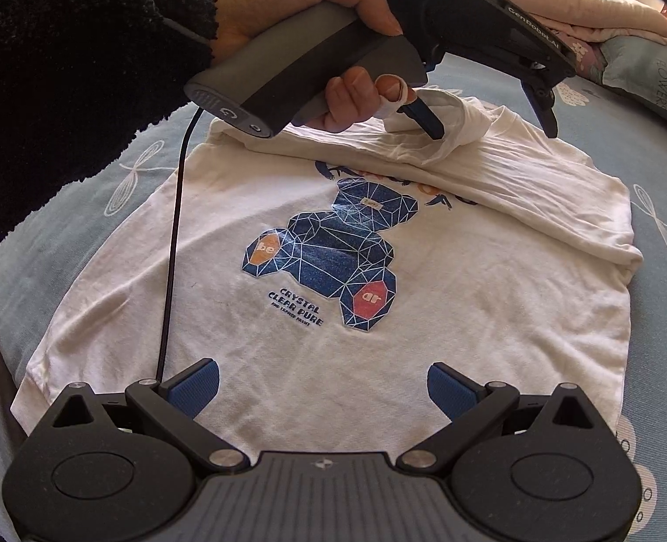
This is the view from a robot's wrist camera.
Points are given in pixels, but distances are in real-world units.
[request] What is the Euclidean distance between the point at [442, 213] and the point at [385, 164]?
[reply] 6.7 cm
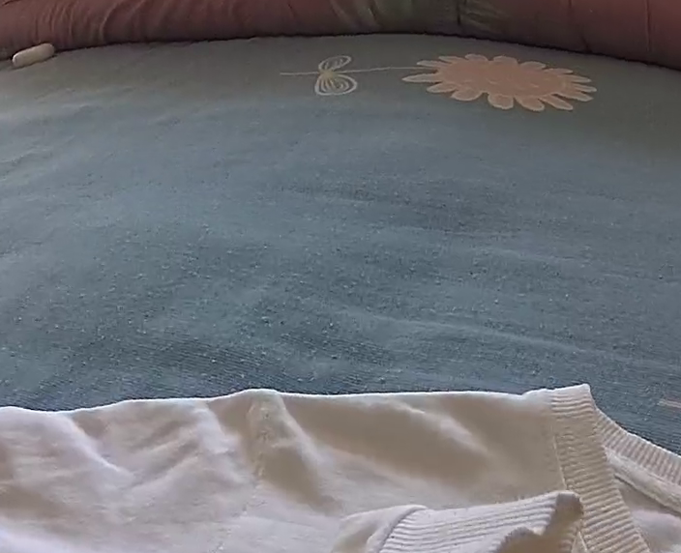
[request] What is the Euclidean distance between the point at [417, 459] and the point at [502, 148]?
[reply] 26.5 cm
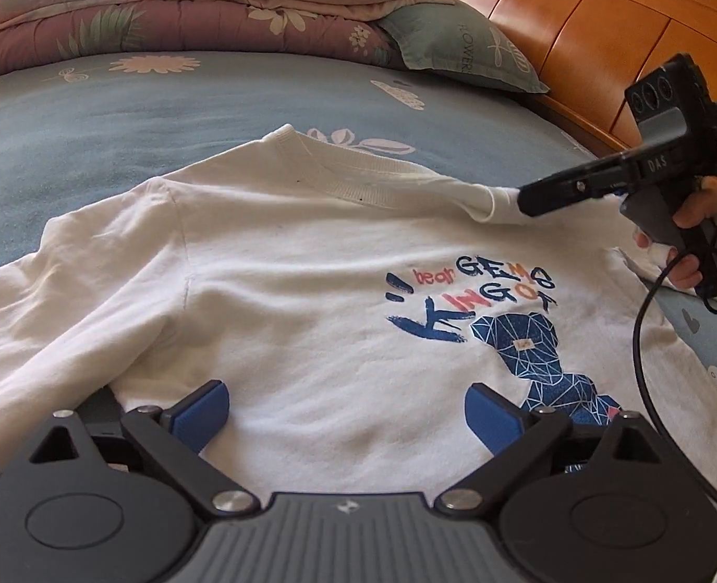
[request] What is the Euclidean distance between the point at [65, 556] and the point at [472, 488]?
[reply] 6.9 cm
